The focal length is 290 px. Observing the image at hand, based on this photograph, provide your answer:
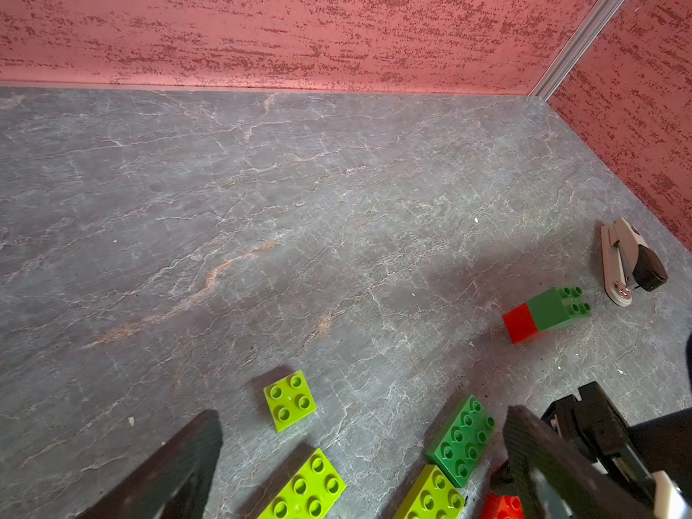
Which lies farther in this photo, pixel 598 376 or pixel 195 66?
pixel 195 66

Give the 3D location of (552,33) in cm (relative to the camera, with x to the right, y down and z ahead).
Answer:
(44.6, -45.7, 59.8)

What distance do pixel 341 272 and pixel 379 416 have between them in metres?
0.14

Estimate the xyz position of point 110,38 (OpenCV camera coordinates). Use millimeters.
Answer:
(-277, -245, 360)

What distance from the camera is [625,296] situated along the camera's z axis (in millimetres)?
399

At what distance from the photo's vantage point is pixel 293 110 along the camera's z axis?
0.44m

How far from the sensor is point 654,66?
1.777 feet

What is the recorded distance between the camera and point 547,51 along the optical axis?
63.4 centimetres

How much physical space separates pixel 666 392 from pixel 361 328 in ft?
1.30

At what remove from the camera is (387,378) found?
0.896ft

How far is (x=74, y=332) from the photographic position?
23.8 centimetres

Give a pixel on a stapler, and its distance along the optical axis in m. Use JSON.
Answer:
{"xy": [625, 261], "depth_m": 0.416}

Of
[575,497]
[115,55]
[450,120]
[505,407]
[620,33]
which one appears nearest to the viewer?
[575,497]

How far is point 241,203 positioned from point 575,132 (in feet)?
2.67

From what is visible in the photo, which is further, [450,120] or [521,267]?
[450,120]

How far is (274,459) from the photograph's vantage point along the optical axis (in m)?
0.22

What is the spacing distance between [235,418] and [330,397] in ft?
0.25

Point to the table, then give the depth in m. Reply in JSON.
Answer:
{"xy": [266, 202], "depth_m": 0.342}

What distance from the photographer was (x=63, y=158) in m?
0.31
